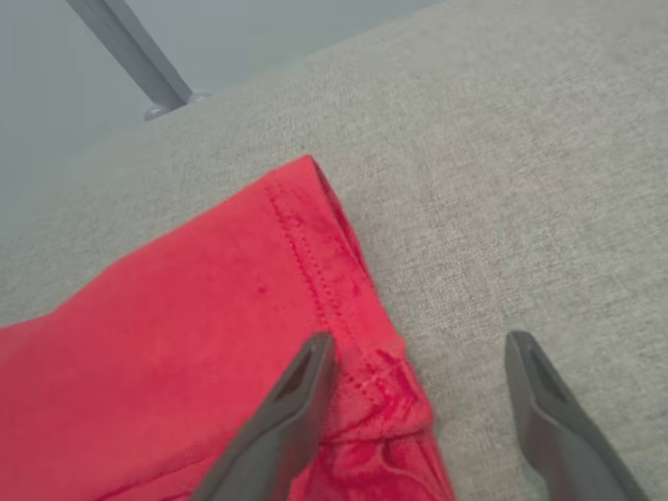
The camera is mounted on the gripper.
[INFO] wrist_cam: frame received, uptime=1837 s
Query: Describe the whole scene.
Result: A piece of red fabric with stitching near its edge lies on a greyish, fabric-textured surface. Dark gripper fingers reach in from the bottom of the photo. A grey bar is visible in the upper left, against a plain grey background.
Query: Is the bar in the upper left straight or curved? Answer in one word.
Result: Straight
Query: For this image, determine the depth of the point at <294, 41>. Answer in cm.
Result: Maybe 52.7 cm.
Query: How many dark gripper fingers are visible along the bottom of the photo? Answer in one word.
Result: Two
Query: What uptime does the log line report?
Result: 1837 s
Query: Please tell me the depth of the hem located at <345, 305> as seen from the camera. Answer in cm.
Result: It's 11.9 cm away.
